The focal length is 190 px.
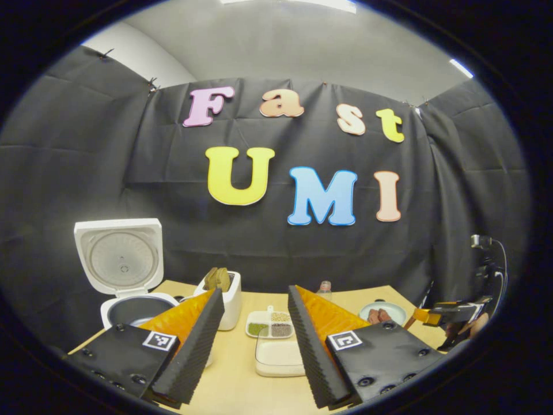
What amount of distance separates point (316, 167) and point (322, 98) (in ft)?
1.74

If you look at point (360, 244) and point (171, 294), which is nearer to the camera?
point (171, 294)

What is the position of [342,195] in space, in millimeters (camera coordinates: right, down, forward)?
(349, -71, 925)

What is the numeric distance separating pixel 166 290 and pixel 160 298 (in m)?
0.37

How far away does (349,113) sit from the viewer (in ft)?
3.06

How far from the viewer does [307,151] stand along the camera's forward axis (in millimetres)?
932

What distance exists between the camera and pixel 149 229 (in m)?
0.41

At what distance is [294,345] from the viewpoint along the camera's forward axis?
0.43 m

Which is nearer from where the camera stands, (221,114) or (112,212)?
(112,212)

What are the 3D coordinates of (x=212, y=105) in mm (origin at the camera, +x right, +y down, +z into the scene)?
(-370, -717, 911)

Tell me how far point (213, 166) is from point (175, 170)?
0.22 metres

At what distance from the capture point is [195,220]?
0.88m

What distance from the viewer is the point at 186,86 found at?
89.2 cm

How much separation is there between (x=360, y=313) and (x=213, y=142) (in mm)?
1182

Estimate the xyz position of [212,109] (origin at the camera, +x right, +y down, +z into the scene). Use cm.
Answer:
(-36.2, -67.8, 91.1)

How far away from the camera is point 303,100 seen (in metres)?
0.93

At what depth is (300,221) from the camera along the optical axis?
92.4 cm

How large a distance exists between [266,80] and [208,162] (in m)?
0.74

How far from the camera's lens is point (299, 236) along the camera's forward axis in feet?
3.03

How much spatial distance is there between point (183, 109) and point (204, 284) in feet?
3.70

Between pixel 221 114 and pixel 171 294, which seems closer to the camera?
pixel 171 294
